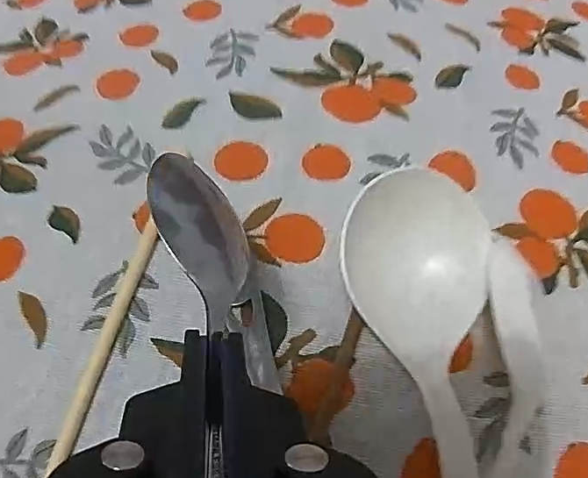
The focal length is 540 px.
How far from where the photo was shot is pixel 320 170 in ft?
0.710

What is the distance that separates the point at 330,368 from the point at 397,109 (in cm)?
12.2

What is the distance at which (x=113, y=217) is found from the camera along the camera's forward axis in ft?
0.668

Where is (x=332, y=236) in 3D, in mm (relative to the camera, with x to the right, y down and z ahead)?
(14, -1, 200)

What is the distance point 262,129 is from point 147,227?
66 mm

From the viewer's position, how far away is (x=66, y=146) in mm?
223

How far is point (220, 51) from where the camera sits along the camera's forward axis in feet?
0.839

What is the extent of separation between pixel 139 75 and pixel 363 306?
0.521ft

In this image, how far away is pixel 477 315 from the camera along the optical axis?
173 millimetres

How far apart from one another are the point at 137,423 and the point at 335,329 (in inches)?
4.00

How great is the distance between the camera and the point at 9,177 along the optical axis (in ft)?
0.704

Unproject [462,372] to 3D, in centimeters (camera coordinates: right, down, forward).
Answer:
(5.8, 4.5, 17.3)

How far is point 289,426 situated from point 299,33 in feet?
0.718

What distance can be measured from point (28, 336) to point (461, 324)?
5.94 inches

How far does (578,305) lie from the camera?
0.608 feet

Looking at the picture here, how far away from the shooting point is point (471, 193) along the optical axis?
0.694 feet

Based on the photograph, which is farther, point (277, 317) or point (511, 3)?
point (511, 3)

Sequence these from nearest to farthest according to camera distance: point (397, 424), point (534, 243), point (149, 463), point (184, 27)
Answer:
1. point (149, 463)
2. point (397, 424)
3. point (534, 243)
4. point (184, 27)

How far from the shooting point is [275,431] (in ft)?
0.299

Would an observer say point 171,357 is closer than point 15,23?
Yes

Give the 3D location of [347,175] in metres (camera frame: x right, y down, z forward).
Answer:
(0.022, -0.025, 0.215)

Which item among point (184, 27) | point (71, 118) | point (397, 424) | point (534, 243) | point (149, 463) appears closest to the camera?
point (149, 463)
